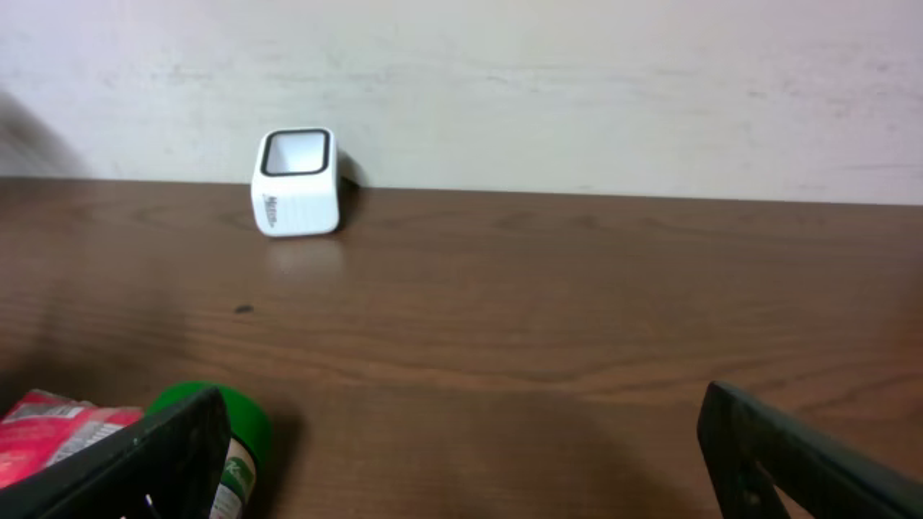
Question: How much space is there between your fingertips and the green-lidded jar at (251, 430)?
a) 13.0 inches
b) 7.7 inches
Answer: b

